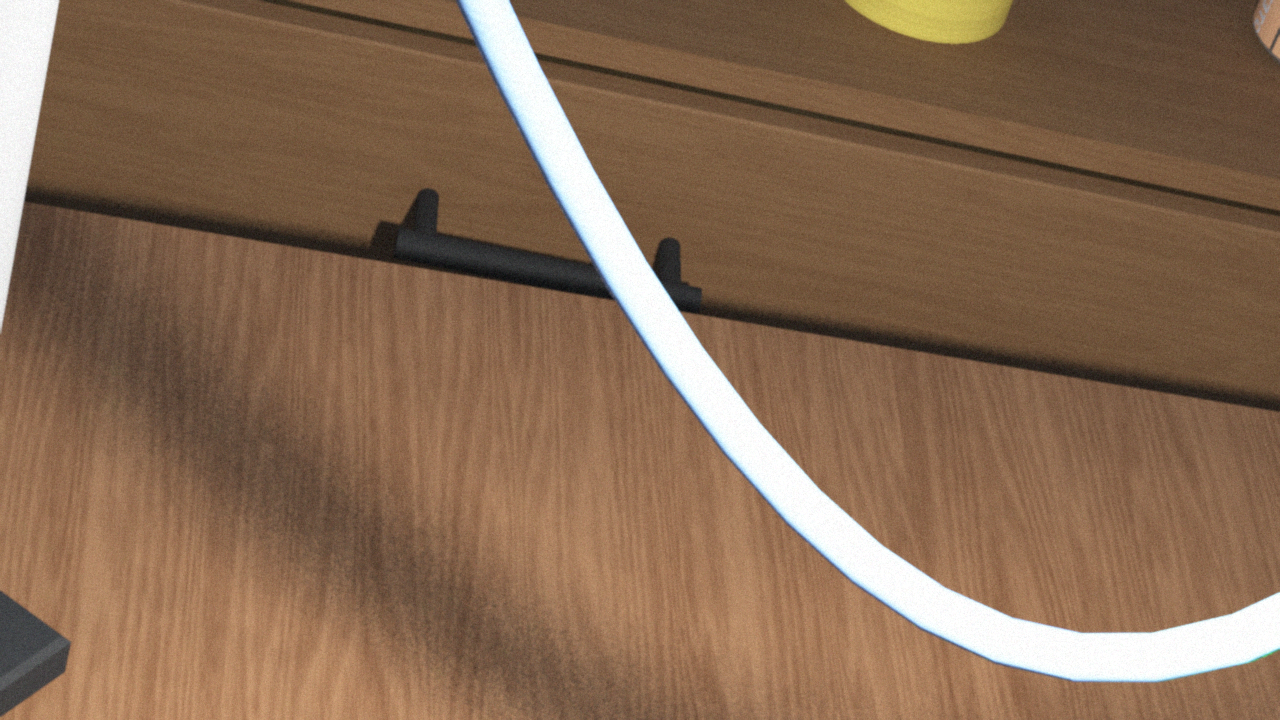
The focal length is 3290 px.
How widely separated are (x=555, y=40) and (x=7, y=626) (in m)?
0.372

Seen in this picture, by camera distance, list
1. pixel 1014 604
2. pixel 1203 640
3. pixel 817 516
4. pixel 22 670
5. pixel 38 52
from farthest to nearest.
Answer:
pixel 1014 604, pixel 22 670, pixel 38 52, pixel 817 516, pixel 1203 640

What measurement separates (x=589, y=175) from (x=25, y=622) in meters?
0.272

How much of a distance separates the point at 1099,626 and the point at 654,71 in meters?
0.281

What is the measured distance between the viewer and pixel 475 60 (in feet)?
3.705

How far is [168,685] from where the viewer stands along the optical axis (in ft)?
2.808

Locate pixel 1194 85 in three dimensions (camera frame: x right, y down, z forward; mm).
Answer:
(204, -101, 1210)

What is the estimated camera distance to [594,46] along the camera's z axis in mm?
1137

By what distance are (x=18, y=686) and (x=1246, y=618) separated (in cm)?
36.0

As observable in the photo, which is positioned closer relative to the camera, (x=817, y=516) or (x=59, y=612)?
(x=817, y=516)

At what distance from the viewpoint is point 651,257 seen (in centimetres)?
118.0

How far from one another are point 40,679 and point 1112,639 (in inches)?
13.12

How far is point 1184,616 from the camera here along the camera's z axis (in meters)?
0.984

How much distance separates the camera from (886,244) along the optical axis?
117.7 cm

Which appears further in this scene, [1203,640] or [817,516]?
[817,516]

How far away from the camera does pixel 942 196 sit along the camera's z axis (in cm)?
116.4

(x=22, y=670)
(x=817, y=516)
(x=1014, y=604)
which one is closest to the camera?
(x=817, y=516)

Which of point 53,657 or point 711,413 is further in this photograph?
point 53,657

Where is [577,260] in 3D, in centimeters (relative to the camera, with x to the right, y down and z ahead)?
(-2.2, -3.6, 118.1)

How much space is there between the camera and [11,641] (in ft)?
2.733

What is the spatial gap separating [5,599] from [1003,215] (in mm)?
452

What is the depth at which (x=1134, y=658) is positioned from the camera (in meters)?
0.603

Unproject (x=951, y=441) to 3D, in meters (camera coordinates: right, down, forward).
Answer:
(0.097, 0.025, 1.021)
